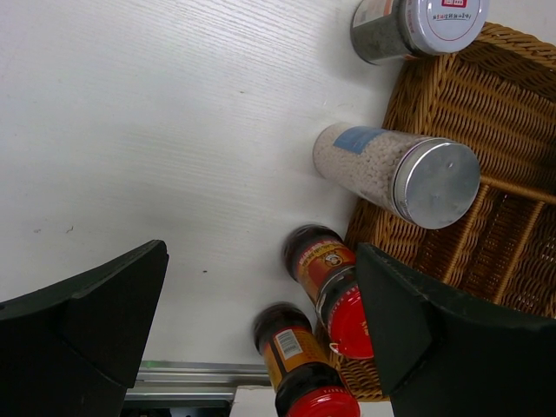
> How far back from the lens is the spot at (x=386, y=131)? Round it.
About 0.26 m from the camera.
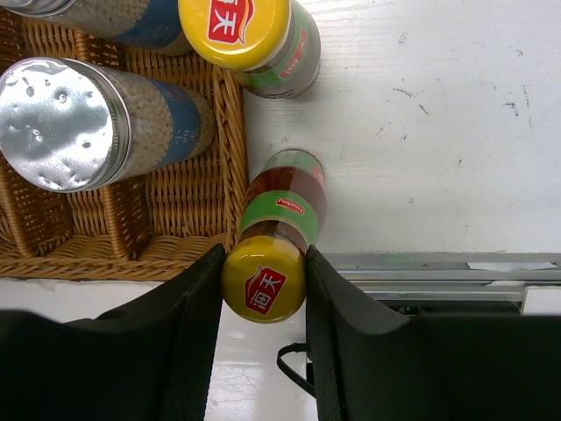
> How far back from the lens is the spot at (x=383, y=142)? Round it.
About 0.29 m from the camera.
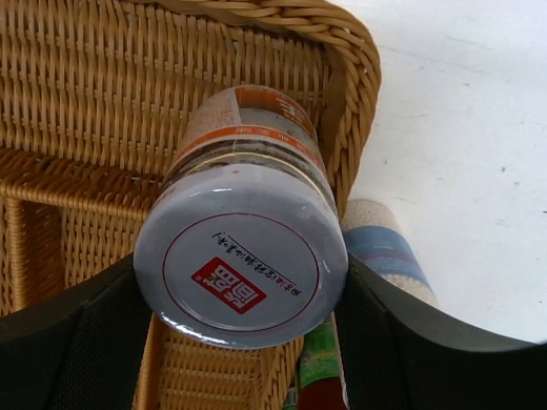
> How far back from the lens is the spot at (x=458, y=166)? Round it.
About 0.28 m from the camera.
